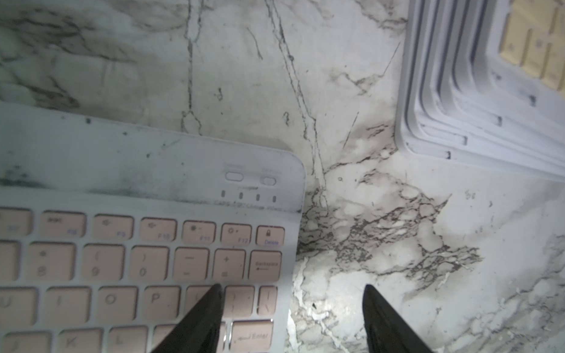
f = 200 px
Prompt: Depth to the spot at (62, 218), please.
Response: 79 mm

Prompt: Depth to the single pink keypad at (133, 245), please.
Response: 85 mm

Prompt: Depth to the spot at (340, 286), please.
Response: 116 mm

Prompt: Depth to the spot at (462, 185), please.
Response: 135 mm

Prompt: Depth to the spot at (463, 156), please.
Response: 132 mm

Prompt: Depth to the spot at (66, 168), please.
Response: 78 mm

